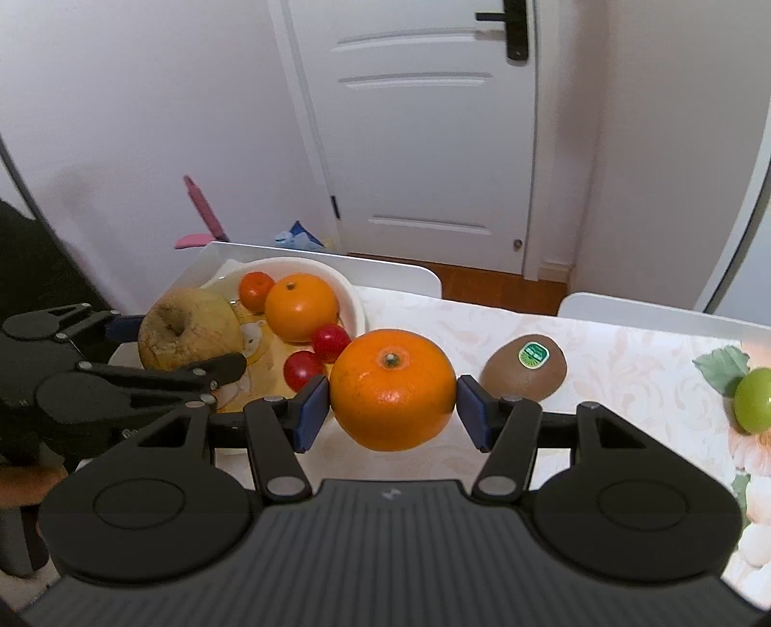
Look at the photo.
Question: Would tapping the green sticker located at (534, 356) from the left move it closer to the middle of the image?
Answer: no

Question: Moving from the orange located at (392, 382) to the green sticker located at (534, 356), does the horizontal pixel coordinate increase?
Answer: yes

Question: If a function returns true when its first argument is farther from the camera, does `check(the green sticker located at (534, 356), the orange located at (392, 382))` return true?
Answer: yes

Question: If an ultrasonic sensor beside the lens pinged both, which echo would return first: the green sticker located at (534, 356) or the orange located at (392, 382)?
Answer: the orange

